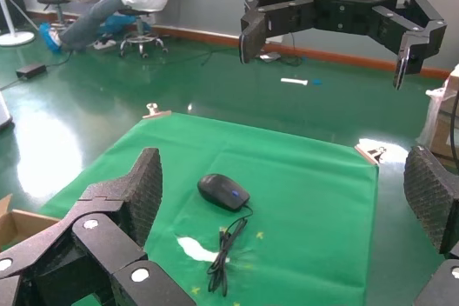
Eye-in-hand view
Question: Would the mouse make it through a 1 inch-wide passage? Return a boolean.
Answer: False

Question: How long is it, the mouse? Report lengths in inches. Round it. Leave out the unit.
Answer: 4

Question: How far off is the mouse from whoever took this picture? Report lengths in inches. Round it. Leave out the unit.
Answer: 28

